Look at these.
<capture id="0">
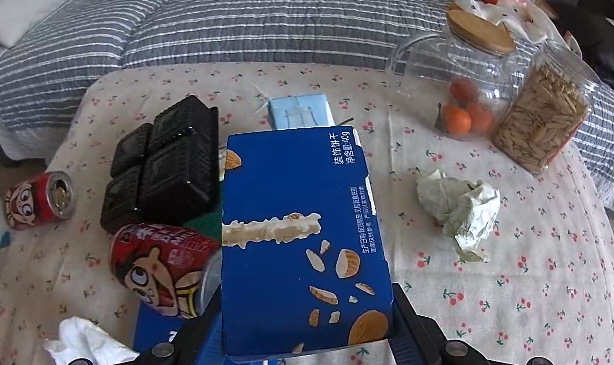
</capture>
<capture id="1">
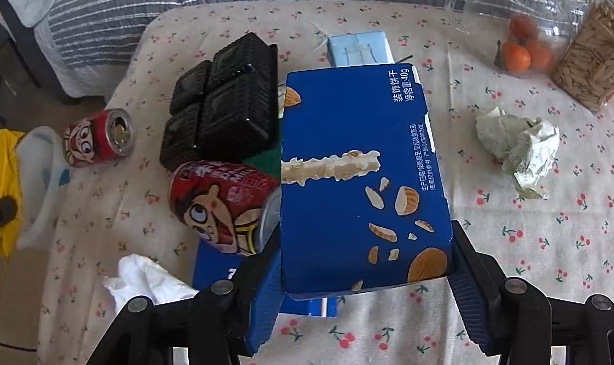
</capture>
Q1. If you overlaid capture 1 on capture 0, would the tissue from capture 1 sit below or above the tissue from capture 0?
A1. Above.

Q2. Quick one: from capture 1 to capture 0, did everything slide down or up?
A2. Down.

